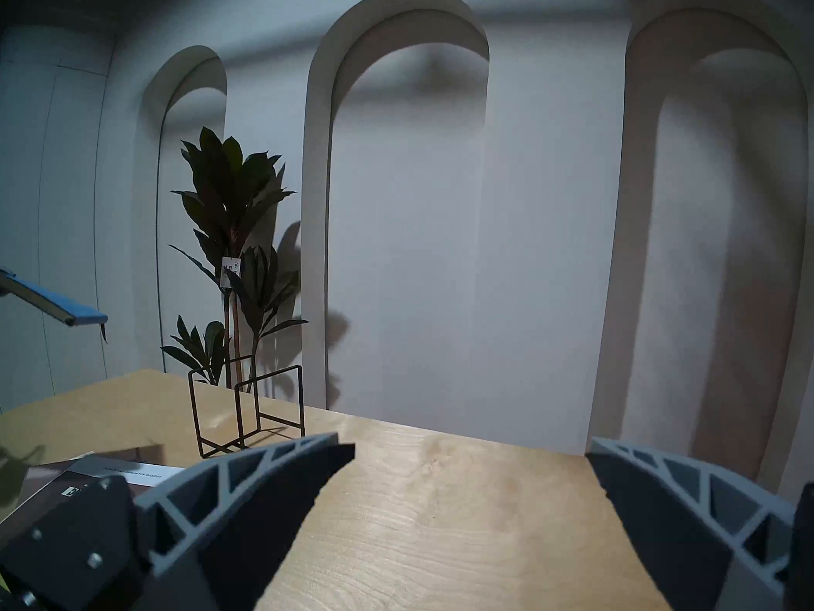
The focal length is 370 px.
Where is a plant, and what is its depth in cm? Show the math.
Location: (203, 355)
Edge pixels: (178, 332), (225, 358)
Size in pixels = sqrt((225 - 178)^2 + (358 - 332)^2) = 54 px
Physical size ≈ 23.5 cm
Depth = focal length * physical size / size in pixels = 370 * 23.5 / 54 = 161.0 cm
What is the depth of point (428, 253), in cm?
166.5
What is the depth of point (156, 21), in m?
1.640
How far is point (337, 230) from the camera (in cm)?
176.9
